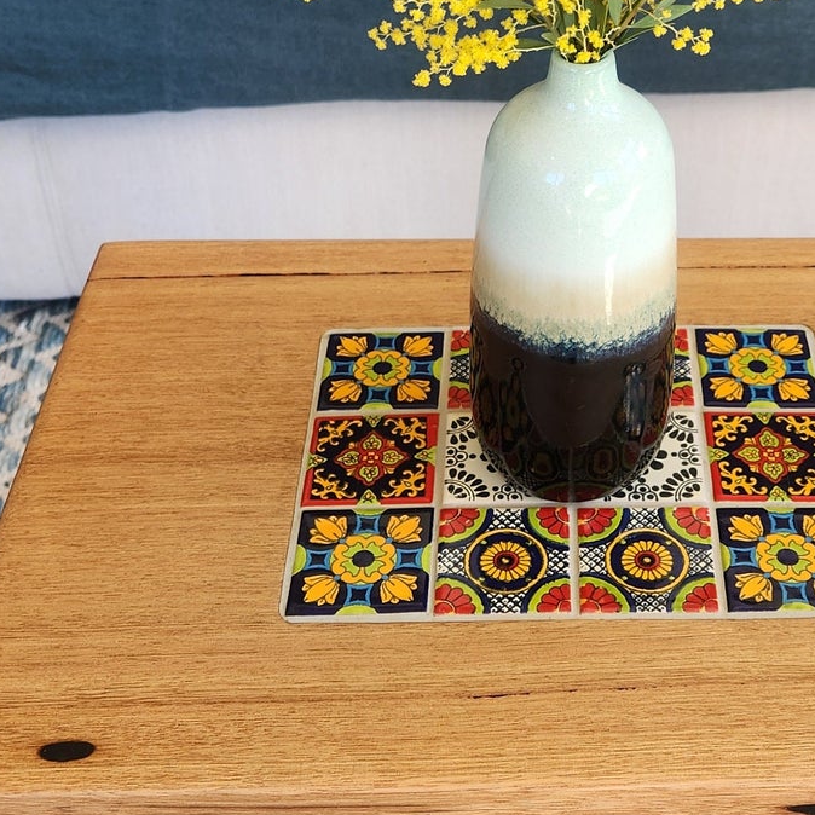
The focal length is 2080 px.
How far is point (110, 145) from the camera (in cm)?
173.0
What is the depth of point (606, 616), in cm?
104.7
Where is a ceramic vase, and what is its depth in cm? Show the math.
Position in the image: (574, 282)
Endpoints: (566, 496), (579, 63)
Size in pixels = √((579 − 566)² + (496 − 63)²) = 433 px
Real size ≈ 21.5 cm
Distance = focal length × real size ÷ size in pixels = 2080 × 21.5 ÷ 433 = 103.3 cm
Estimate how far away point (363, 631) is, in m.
1.036
